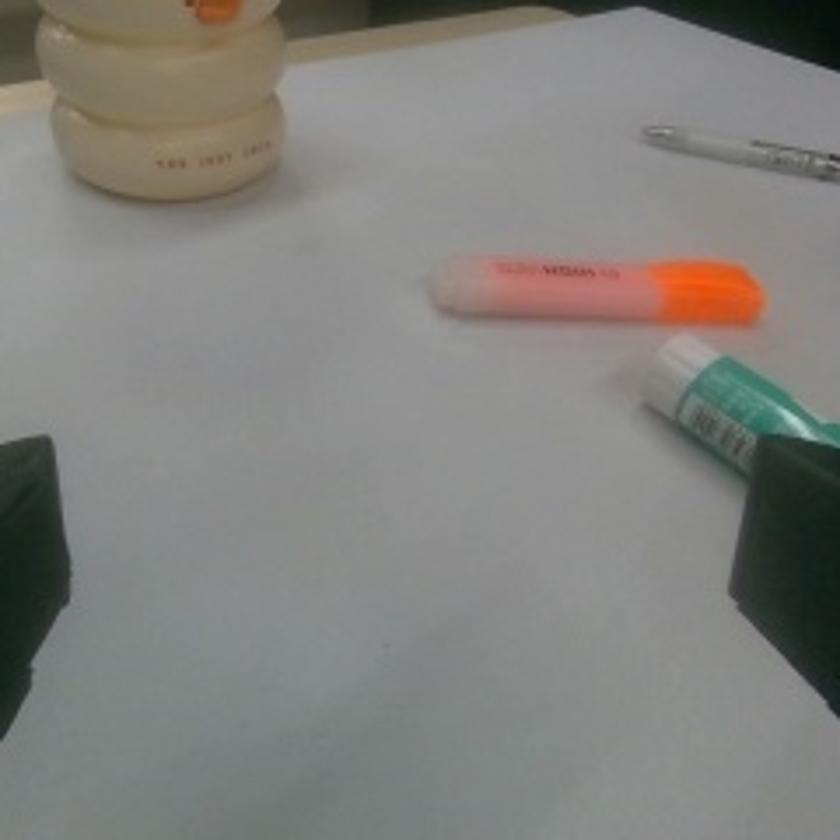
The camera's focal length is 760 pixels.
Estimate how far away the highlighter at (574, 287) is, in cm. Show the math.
Actual span ~ 12.0 cm
Edge pixels: (432, 283), (760, 293)
Span in pixels = sqrt((760 - 432)**2 + (293 - 283)**2) = 328 px
Depth = focal length * actual span / span in pixels = 760 * 12.0 / 328 = 27.8 cm
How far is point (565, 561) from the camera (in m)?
0.197
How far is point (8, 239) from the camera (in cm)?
29.5
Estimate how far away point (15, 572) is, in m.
0.078
